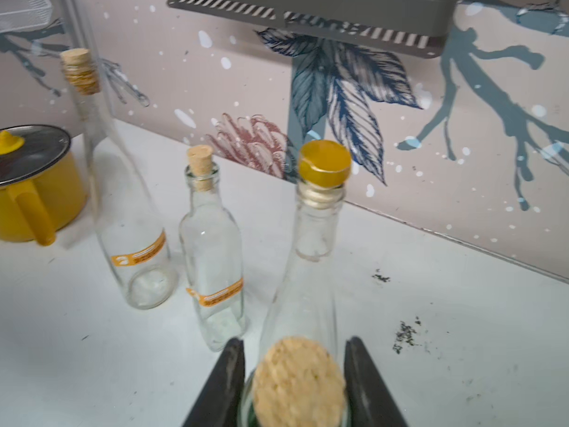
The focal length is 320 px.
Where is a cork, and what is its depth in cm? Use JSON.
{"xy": [298, 378], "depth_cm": 7.4}
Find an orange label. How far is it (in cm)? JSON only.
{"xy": [205, 300], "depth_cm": 34.7}
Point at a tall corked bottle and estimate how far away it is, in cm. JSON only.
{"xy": [127, 218], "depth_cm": 36.1}
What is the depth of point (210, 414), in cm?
6.6
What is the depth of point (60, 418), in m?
0.352
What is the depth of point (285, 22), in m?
0.403
